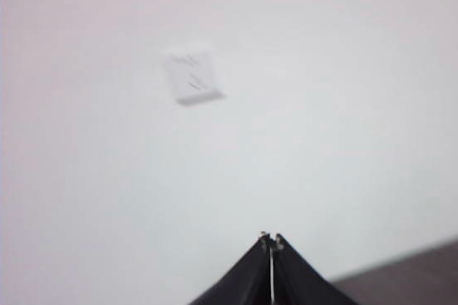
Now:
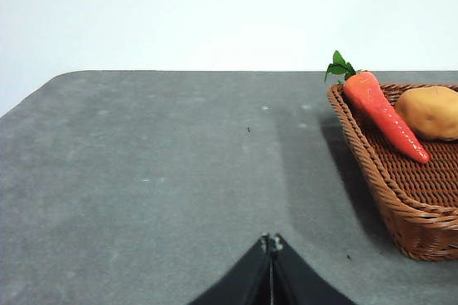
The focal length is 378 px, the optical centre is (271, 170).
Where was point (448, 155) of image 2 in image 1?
out of view
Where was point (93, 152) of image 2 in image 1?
out of view
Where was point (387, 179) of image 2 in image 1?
out of view
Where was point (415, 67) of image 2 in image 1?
[359, 260]
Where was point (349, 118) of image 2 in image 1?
out of view
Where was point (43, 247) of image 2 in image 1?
out of view
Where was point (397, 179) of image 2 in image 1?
out of view
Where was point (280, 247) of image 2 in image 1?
on the gripper
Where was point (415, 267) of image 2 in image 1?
out of view
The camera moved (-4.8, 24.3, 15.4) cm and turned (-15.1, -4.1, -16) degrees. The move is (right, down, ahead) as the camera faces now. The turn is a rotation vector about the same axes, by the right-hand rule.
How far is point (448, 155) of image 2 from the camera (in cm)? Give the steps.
Same point in image 1: out of view, so can't triangulate
Estimated depth ≈ 43.5 cm
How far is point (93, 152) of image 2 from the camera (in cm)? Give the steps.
Same point in image 1: out of view, so can't triangulate
Estimated depth ≈ 44.0 cm
